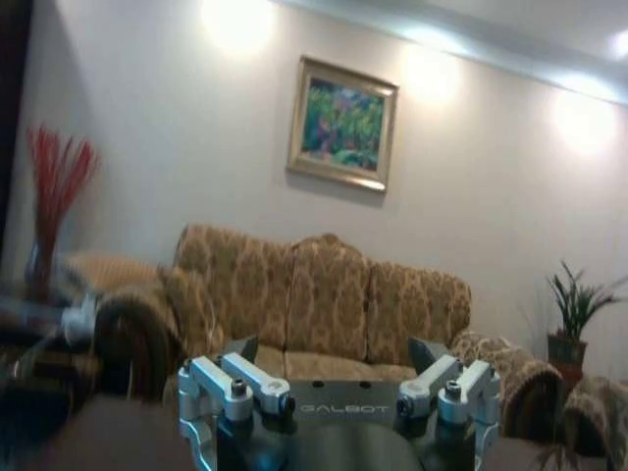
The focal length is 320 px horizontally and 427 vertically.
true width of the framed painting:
0.76 meters
